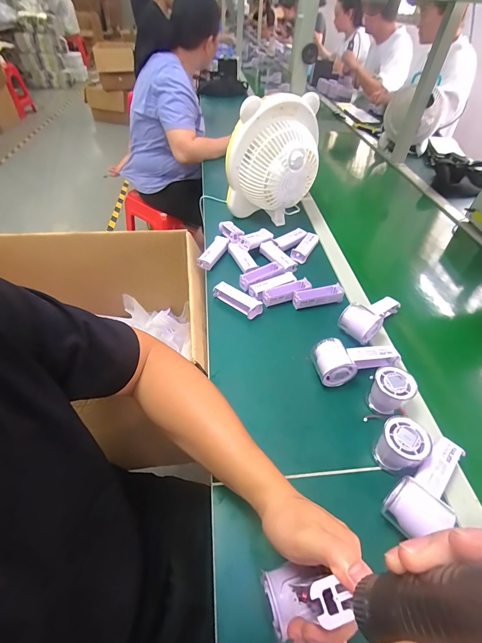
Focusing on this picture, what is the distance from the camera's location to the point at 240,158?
75.7 centimetres

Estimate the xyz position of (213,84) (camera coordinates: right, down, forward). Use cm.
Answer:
(-17.9, -155.1, 204.9)

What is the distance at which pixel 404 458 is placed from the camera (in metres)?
0.386

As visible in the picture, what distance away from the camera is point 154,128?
4.016ft

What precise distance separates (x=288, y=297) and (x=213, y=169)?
2.368 ft

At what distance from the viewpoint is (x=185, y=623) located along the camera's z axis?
38.4cm

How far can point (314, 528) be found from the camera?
260mm

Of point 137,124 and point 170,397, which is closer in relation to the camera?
point 170,397

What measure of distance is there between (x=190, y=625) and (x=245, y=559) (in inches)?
4.59

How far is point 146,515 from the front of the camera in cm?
42.2

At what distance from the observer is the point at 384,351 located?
52.4 centimetres

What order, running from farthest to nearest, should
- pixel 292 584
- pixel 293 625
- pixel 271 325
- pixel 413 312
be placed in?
pixel 413 312
pixel 271 325
pixel 292 584
pixel 293 625

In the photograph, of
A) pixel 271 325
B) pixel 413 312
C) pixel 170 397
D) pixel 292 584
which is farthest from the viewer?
pixel 413 312

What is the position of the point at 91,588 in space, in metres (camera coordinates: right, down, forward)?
(-0.142, 0.253, 0.296)

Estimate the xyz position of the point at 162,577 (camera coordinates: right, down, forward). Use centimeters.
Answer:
(-10.5, 34.4, 42.0)

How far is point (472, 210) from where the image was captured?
900mm

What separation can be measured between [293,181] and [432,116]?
87.5 centimetres

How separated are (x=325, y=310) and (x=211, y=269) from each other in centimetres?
27.2

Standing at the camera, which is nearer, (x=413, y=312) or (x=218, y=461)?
(x=218, y=461)

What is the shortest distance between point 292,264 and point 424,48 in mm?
1972

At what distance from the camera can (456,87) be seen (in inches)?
56.95

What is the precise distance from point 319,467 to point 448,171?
3.626 feet

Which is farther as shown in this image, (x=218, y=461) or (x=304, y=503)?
(x=218, y=461)
